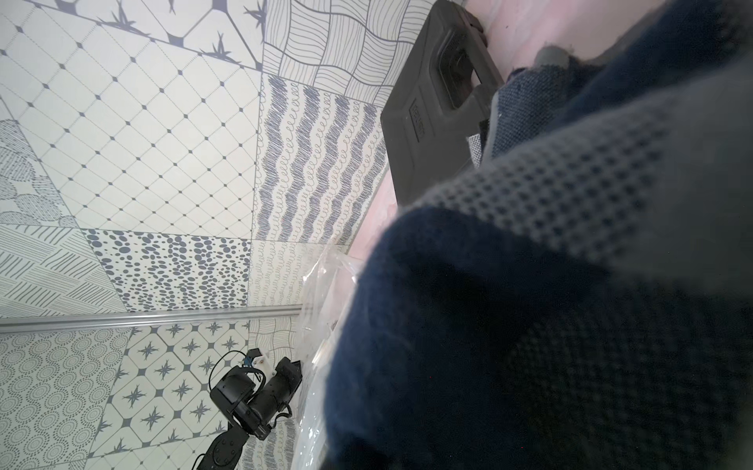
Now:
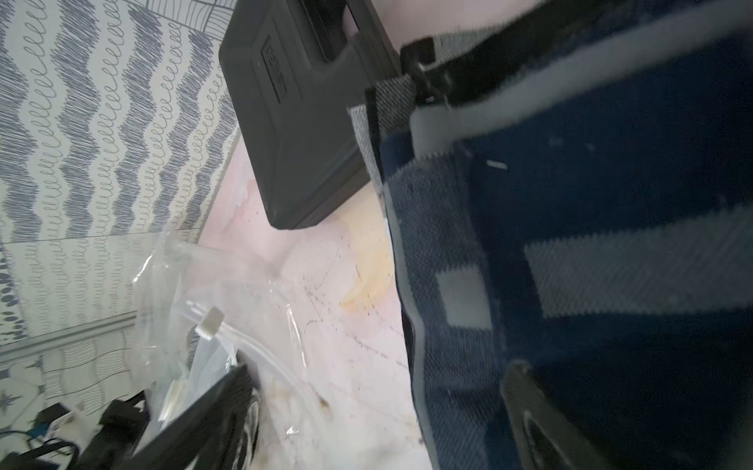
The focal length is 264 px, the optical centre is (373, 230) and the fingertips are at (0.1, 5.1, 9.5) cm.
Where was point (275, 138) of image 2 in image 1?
[413, 167]
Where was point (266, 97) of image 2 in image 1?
[409, 139]
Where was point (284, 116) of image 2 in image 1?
[421, 150]
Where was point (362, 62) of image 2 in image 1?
[480, 104]
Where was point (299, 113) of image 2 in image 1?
[431, 147]
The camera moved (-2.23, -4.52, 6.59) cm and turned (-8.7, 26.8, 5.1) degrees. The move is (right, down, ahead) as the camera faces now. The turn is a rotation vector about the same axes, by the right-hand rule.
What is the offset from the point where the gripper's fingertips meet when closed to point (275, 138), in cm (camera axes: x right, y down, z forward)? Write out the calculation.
Same point in image 1: (413, 167)
Lens distortion: small
Without the rotation = (413, 167) rotated by (8.7, -26.8, -5.1) degrees = (276, 120)
Disparity in y = 120 − 138 = -18 px
Pixels from centre = 120 − 230 = -110 px
Depth = (focal length × move down − pixels from centre × move ahead) ÷ disparity = (264 × (-4.52) − (-110) × 6.59) ÷ (-18) = (-1193.28 − (-724.9)) ÷ (-18) = -468.38 ÷ (-18) = 26.0 cm
Right of the camera ≈ -9.7 cm
Down from the camera ≈ -8.5 cm
Offset = (right, down, depth) − fingertips = (-9.7, -8.5, 26.0) − (0.1, 5.1, 9.5) = (-9.8, -13.6, 16.5) cm
Between the fingers? no
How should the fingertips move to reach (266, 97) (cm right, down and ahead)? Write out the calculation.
Same point in image 1: (409, 139)
Lens distortion: small, but non-square pixels can throw off triangulation
Depth by eye ≈ 25.9 cm
Right of the camera ≈ -10.5 cm
Down from the camera ≈ -12.2 cm
Offset = (right, down, depth) − fingertips = (-10.5, -12.2, 25.9) − (0.1, 5.1, 9.5) = (-10.6, -17.3, 16.4) cm
Between the fingers? no
